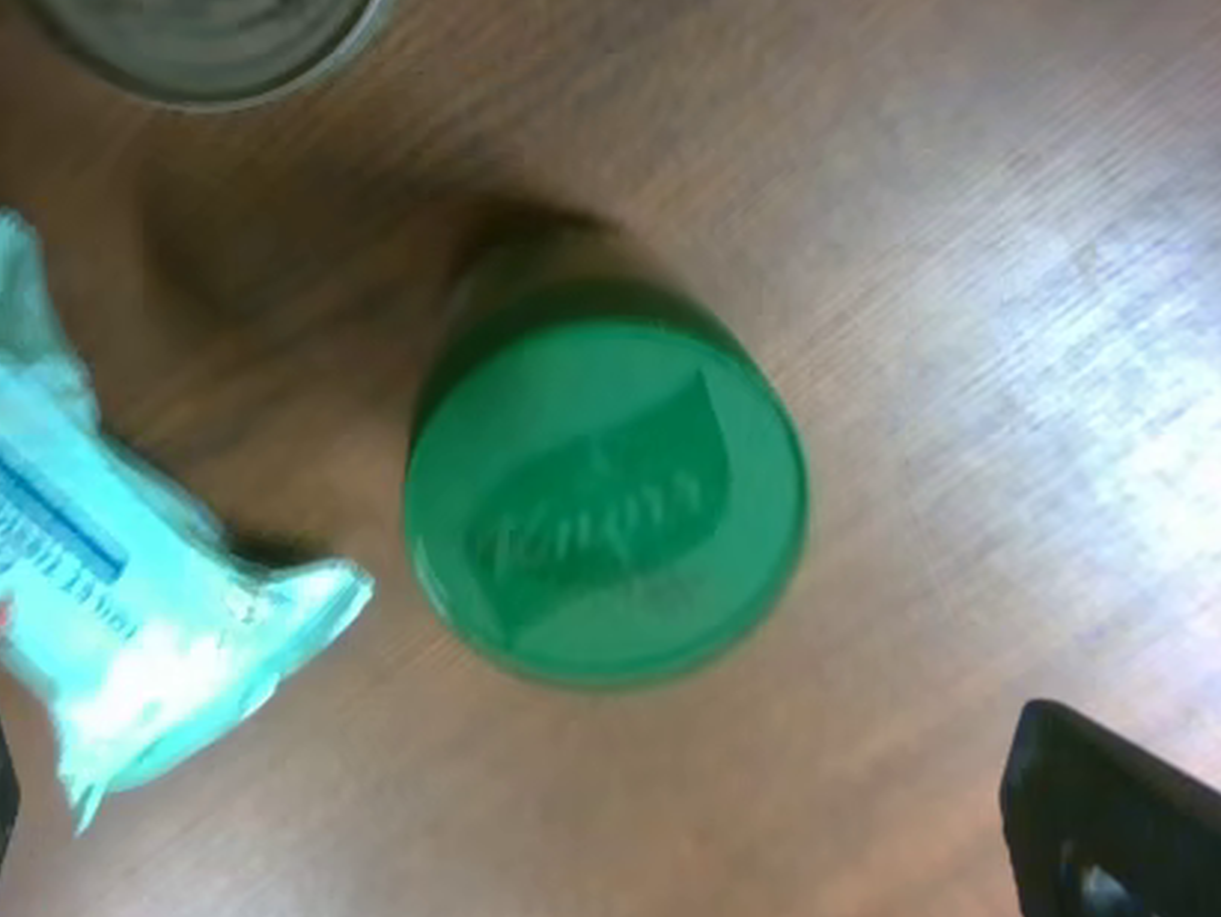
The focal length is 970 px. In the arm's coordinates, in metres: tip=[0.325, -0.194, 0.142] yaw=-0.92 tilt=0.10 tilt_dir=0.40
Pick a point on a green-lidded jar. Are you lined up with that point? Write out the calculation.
Green-lidded jar: pixel (606, 477)
Going straight down, the gripper lands at: (507, 490)
Offset right in the picture ≈ 0.016 m
Offset up in the picture ≈ 0.003 m
Picture right, in the arm's axes = (cos(yaw), sin(yaw)) = (cos(-0.92), sin(-0.92)) = (0.606, -0.796)
Picture up, in the arm's axes = (-sin(yaw), cos(yaw)) = (0.796, 0.606)
Move = offset right · picture right + offset up · picture up = 0.016 · (0.606, -0.796) + 0.003 · (0.796, 0.606) = (0.012, -0.011) m
New position = tip + move = (0.325, -0.194) + (0.012, -0.011) = (0.337, -0.205) m
Distance to move = √(0.012² + (-0.011)²) = 0.016 m
Lined up (within 0.02 m)? 0.016 < 0.02, so yes
